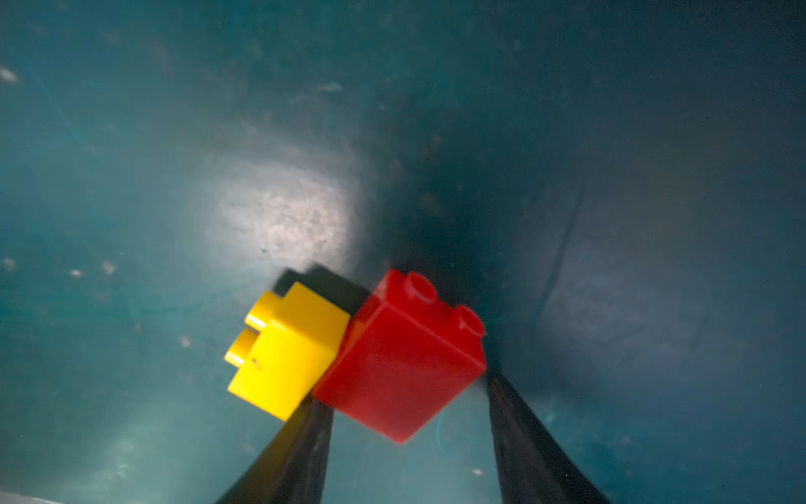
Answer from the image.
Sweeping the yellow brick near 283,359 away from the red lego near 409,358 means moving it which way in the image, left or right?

left

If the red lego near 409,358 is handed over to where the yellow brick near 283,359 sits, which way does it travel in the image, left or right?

left

